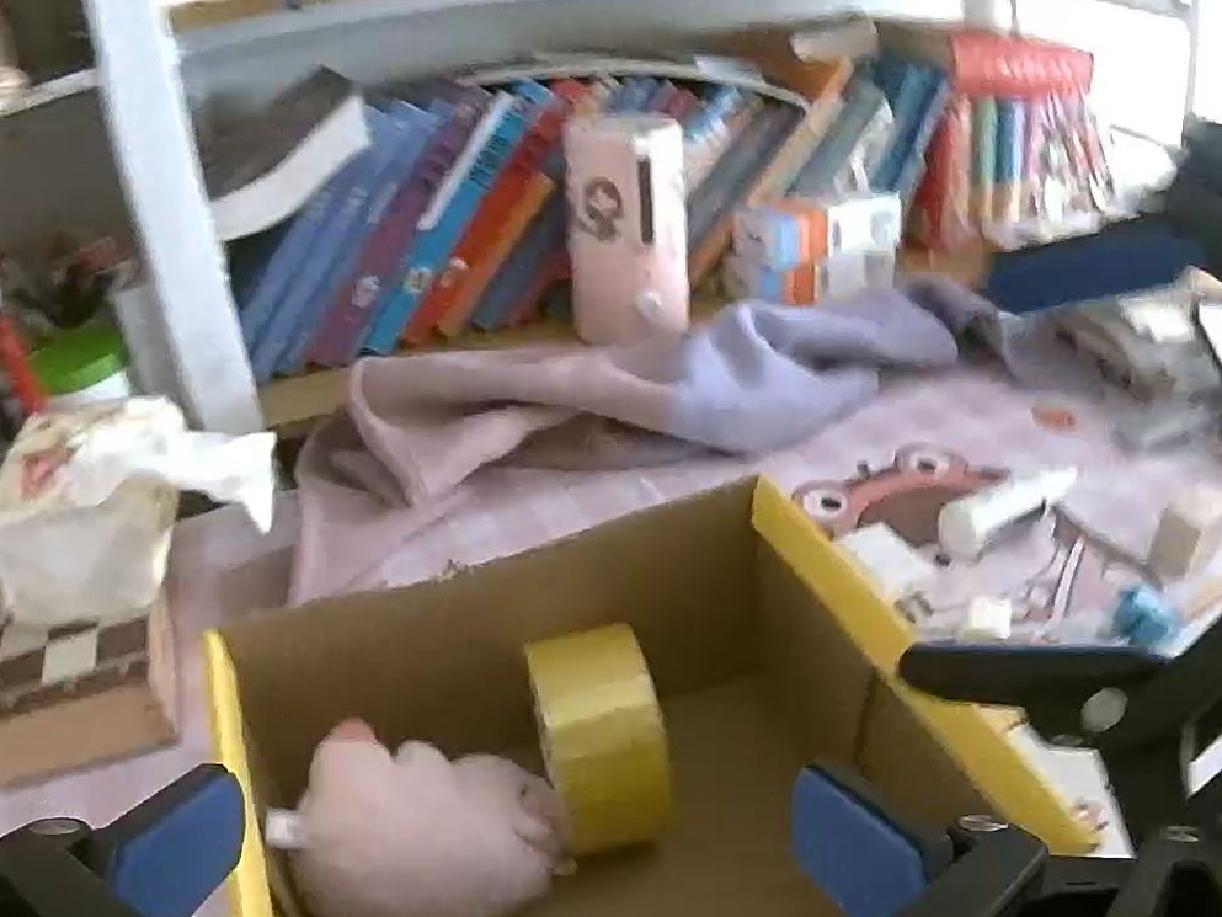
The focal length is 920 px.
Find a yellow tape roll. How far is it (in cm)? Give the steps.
Location: (596, 709)
Edges: (580, 633), (626, 845)
Apparent size = sqrt((626 - 580)^2 + (845 - 633)^2) = 217 px
Real size: about 8.4 cm
Depth = focal length * real size / apparent size = 920 * 8.4 / 217 = 35.6 cm
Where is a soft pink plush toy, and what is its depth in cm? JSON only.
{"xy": [411, 848], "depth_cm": 31.5}
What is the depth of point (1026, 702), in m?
0.14
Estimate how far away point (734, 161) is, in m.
0.67
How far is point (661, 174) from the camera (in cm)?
57.0
